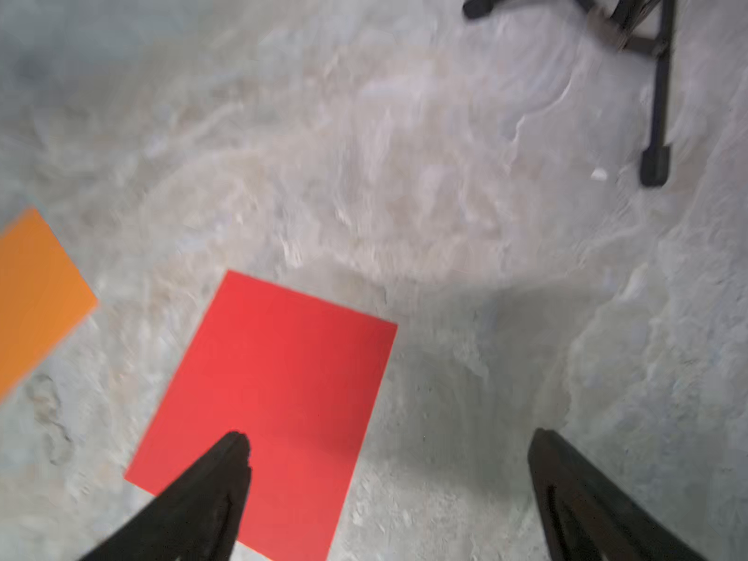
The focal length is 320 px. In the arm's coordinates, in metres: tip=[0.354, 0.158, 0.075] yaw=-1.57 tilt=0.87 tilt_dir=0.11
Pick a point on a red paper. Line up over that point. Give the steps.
Red paper: at (279, 372)
Going straight down, the gripper lands at: (407, 441)
Error right in the picture ≈ -0.075 m
Error up in the picture ≈ 0.034 m
Picture right, in the arm's axes = (cos(yaw), sin(yaw)) = (cos(-1.57), sin(-1.57)) = (0.001, -1.000)
Picture up, in the arm's axes = (-sin(yaw), cos(yaw)) = (1.000, 0.001)
Move = error right × picture right + error up × picture up = -0.075 × (0.001, -1.000) + 0.034 × (1.000, 0.001) = (0.034, 0.075) m
Target = tip + move = (0.354, 0.158) + (0.034, 0.075) = (0.388, 0.233) m
Distance to move = √(0.034² + 0.075²) = 0.082 m
Already lined up (within 0.02 m)? 0.082 ≥ 0.02, so no
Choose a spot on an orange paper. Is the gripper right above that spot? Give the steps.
Orange paper: at (17, 298)
Going straight down, the gripper lands at: (407, 441)
Error right in the picture ≈ -0.284 m
Error up in the picture ≈ 0.085 m
Picture right, in the arm's axes = (cos(yaw), sin(yaw)) = (cos(-1.57), sin(-1.57)) = (0.001, -1.000)
Picture up, in the arm's axes = (-sin(yaw), cos(yaw)) = (1.000, 0.001)
Move = error right × picture right + error up × picture up = -0.284 × (0.001, -1.000) + 0.085 × (1.000, 0.001) = (0.085, 0.284) m
Target = tip + move = (0.354, 0.158) + (0.085, 0.284) = (0.439, 0.442) m
Distance to move = √(0.085² + 0.284²) = 0.296 m
Lined up (within 0.02 m)? 0.296 ≥ 0.02, so no
